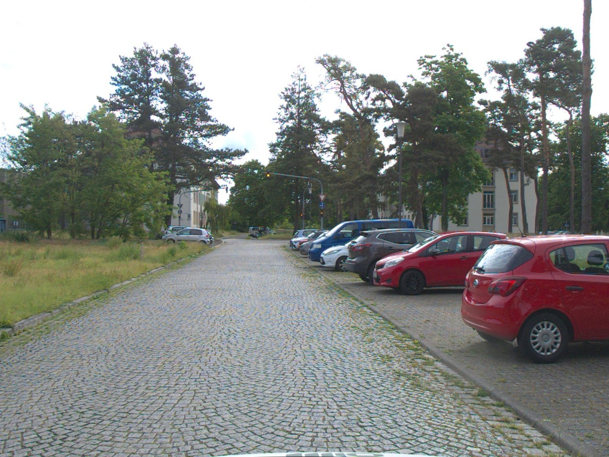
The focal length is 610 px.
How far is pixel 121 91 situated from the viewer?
63.7 metres

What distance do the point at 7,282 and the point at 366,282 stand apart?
10090 mm

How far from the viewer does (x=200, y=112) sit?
68007 millimetres

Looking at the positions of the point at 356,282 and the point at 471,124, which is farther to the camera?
the point at 471,124

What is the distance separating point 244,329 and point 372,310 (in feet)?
13.0

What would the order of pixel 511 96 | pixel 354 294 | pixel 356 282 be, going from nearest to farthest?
pixel 354 294 < pixel 356 282 < pixel 511 96

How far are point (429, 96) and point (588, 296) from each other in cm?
4385

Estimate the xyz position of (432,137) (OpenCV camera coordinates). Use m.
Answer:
(10.62, -7.17, 50.87)

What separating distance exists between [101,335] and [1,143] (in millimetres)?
42922

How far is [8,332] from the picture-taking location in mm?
9222

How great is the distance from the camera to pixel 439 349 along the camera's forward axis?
8254 millimetres

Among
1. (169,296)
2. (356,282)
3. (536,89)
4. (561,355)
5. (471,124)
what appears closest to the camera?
(561,355)

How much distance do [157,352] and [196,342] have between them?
637mm

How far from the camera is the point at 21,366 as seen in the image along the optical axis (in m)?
7.12

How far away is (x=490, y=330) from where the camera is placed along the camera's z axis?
25.6 ft

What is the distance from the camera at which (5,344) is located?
8.68 metres

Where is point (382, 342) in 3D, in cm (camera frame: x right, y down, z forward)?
(110, 154, 868)

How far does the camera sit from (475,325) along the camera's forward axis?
8215 mm

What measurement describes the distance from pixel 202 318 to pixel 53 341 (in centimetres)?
262

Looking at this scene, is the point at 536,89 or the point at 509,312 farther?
the point at 536,89

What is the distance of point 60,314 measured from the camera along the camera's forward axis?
11.5 meters

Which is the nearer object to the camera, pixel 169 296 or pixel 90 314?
pixel 90 314

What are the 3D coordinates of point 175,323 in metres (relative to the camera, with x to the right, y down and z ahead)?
(-2.11, 1.48, 10.06)
